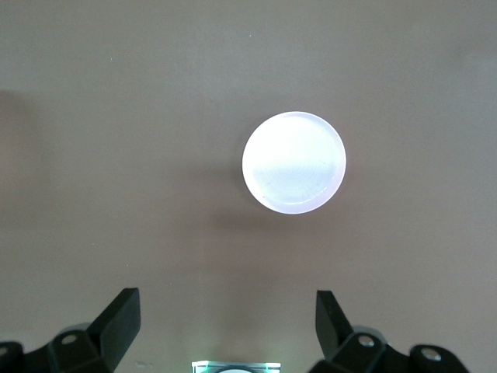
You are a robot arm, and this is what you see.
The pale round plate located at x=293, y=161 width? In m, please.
Somewhere near 0.185 m.
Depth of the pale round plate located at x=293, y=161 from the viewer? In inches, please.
Around 21.8 in.
